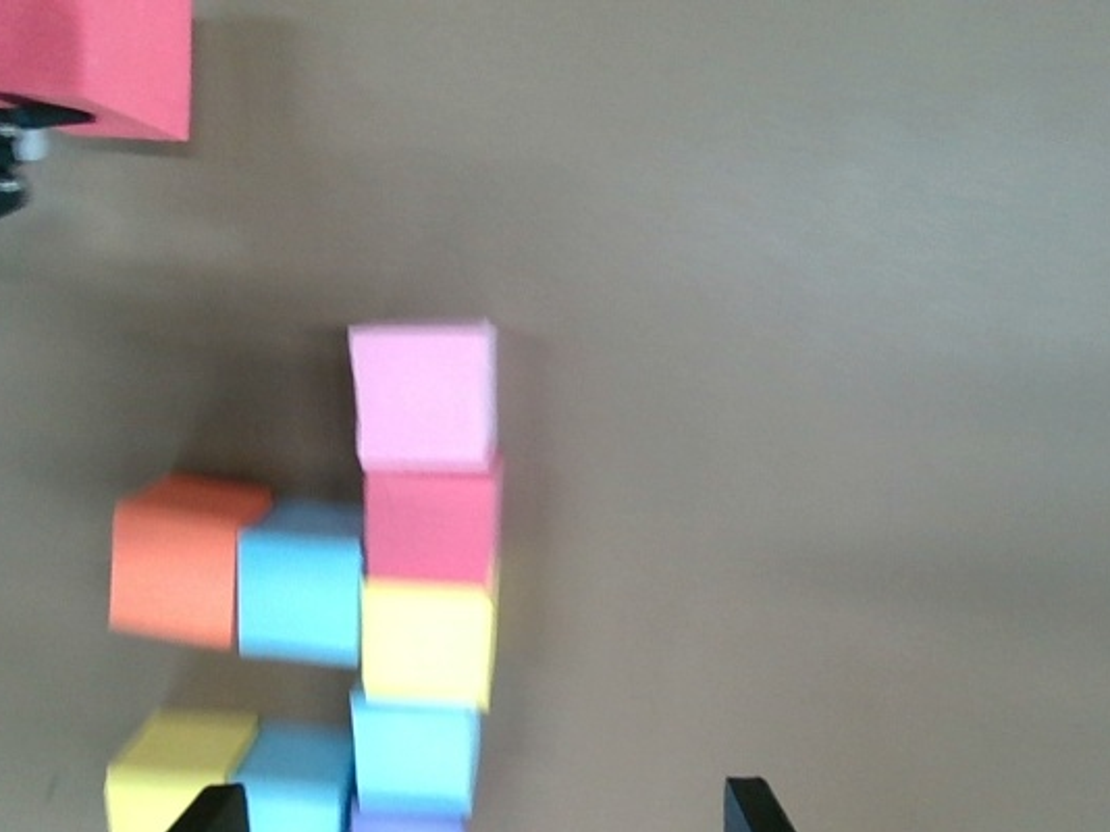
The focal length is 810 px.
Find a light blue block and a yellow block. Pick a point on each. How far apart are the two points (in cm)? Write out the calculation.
Light blue block: pixel (298, 560), depth ≈ 39.2 cm
Yellow block: pixel (427, 633), depth ≈ 39.8 cm
Offset across the image ≈ 7.2 cm
Depth offset = 39.8 - 39.2 = 0.6 cm
Total distance = sqrt(offset across the image^2 + depth offset^2) = sqrt(7.2^2 + 0.6^2) = 7.2 cm
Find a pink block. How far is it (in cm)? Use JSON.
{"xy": [104, 57], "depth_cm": 31.7}
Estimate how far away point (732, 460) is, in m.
0.437
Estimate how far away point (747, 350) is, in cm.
42.0
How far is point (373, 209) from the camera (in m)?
0.403
